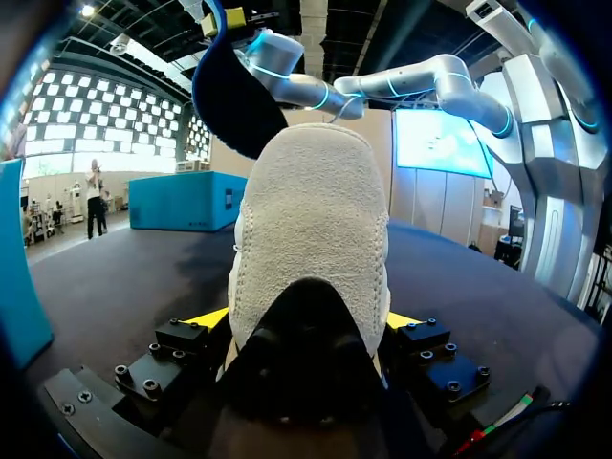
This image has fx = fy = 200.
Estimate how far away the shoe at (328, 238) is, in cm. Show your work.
True size: about 7.0 cm
Endpoints: (234, 233), (388, 242)
Size in pixels = sqrt((388 - 234)^2 + (242 - 233)^2) = 154 px
Depth = focal length * true size / size in pixels = 200 * 7.0 / 154 = 9.1 cm
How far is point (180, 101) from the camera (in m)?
4.708
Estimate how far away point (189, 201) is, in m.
0.418
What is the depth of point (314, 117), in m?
2.131
